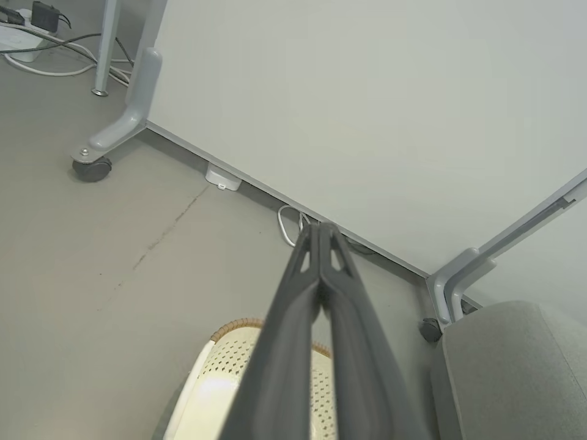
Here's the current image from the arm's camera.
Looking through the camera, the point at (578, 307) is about 34.2 in away.
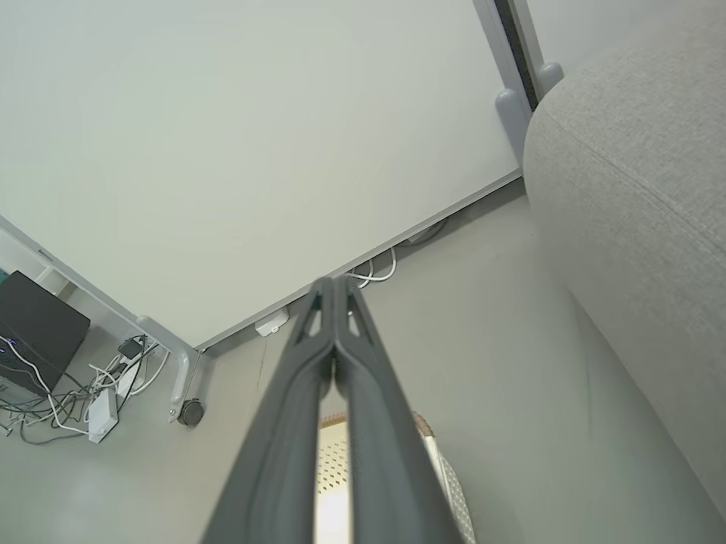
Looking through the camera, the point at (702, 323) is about 8.5 in away.
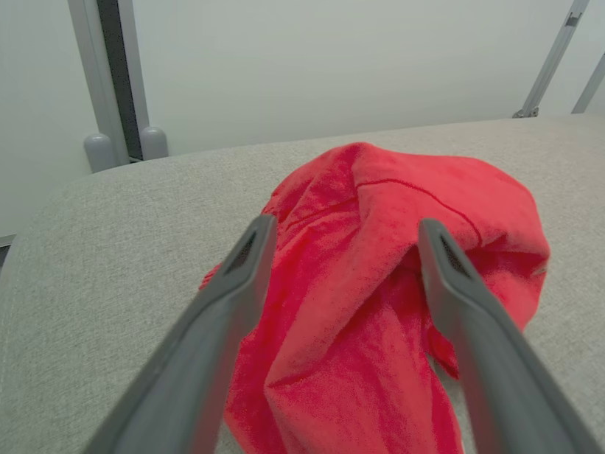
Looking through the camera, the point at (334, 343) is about 5.4 in away.
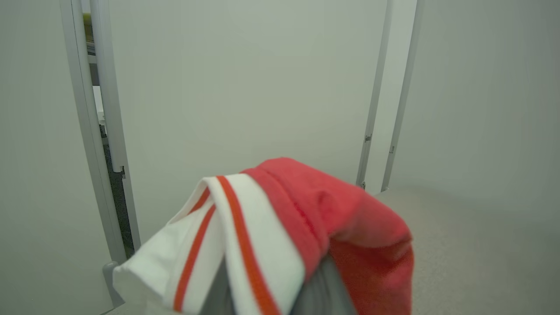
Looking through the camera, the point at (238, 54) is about 23.4 in away.
